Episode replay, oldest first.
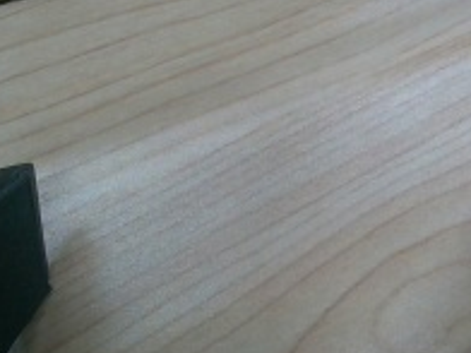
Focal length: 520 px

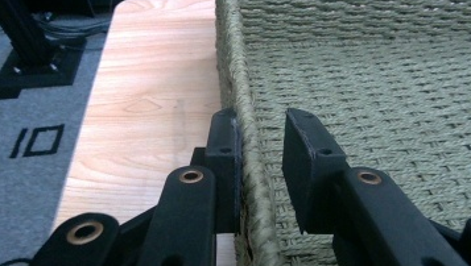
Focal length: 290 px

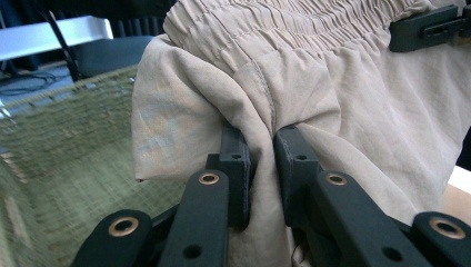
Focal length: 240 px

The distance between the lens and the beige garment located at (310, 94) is 10.3 cm.
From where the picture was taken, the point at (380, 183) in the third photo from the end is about 10.3 cm away.
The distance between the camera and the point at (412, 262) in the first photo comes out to 9.6 cm.
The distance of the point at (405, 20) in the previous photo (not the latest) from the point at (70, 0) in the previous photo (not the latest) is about 138.9 cm.
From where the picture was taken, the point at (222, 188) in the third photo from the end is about 10.3 cm away.
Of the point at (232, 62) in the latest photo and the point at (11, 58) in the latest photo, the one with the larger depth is the point at (11, 58) in the latest photo.
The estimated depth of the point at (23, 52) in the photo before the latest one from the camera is 108.7 cm.
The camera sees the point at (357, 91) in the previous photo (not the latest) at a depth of 24.9 cm.
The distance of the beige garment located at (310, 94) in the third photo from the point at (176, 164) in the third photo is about 6.3 cm.
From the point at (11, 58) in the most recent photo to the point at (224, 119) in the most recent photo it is 215.8 cm.
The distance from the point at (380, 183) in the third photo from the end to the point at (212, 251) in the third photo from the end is 3.6 cm.
